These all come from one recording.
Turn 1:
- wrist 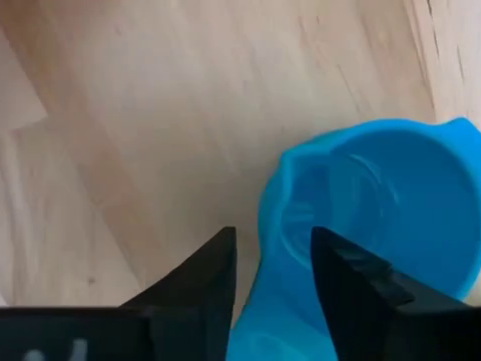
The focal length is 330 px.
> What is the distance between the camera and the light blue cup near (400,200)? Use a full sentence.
Relative to the camera, the light blue cup near (400,200) sits at a depth of 11.2cm.
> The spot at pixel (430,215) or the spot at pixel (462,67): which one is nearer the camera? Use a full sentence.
When the spot at pixel (430,215) and the spot at pixel (462,67) are compared by distance to the camera, the closer is the spot at pixel (430,215).
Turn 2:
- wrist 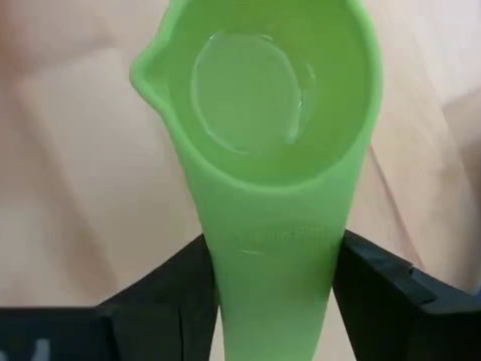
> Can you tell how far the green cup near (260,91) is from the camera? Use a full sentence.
The camera is separated from the green cup near (260,91) by 8.7cm.
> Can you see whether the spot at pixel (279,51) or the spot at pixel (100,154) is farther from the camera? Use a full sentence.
For the spot at pixel (279,51) versus the spot at pixel (100,154), the deeper object is the spot at pixel (100,154).
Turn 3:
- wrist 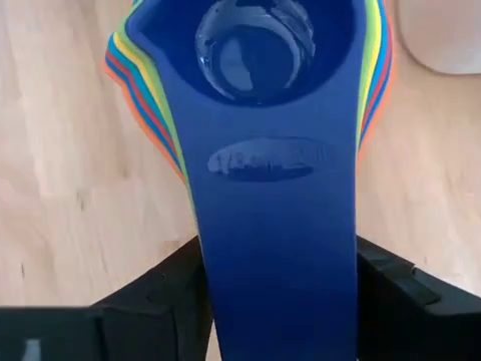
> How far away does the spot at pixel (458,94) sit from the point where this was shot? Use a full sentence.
The spot at pixel (458,94) sits 15.0cm from the camera.
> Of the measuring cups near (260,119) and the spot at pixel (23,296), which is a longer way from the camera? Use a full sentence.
Out of the measuring cups near (260,119) and the spot at pixel (23,296), the one further from the camera is the spot at pixel (23,296).
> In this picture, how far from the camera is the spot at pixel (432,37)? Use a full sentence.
Along the camera's viewing axis, the spot at pixel (432,37) is 15.2cm out.
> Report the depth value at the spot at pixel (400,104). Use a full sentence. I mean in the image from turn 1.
The camera is separated from the spot at pixel (400,104) by 13.1cm.
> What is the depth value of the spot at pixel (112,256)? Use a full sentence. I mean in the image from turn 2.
The camera is separated from the spot at pixel (112,256) by 13.5cm.
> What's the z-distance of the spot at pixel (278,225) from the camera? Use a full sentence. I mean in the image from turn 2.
The z-distance from the camera to the spot at pixel (278,225) is 7.9cm.
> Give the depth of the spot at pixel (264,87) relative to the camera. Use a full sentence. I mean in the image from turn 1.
The spot at pixel (264,87) lies at roughly 12.2cm from the camera.
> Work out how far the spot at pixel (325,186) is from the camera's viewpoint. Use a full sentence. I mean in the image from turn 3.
The camera sees the spot at pixel (325,186) at a depth of 6.5cm.
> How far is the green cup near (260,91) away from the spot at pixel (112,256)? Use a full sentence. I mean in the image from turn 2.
The green cup near (260,91) and the spot at pixel (112,256) are 9.3cm apart.
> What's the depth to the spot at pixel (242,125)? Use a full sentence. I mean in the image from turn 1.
The spot at pixel (242,125) appears at a camera distance of 12.3cm.
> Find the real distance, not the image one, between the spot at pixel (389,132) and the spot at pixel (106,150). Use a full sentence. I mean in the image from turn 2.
In the real scene, the spot at pixel (389,132) and the spot at pixel (106,150) are separated by 13.5cm, point to point.
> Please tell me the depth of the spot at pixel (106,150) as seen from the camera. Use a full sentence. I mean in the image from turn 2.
From the look of it, the spot at pixel (106,150) is 13.6cm from the camera.
